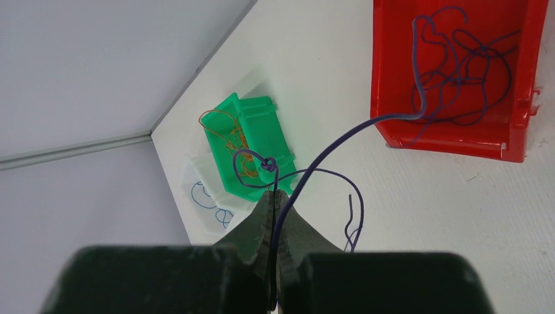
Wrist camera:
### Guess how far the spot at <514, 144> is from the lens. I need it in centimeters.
~22.5 centimeters

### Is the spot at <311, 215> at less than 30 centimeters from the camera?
no

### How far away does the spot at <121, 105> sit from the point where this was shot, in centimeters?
~68.5 centimeters

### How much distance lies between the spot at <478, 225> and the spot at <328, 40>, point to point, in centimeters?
~28.9 centimeters

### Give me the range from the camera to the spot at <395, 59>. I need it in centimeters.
~27.9 centimeters

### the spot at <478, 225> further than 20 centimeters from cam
yes

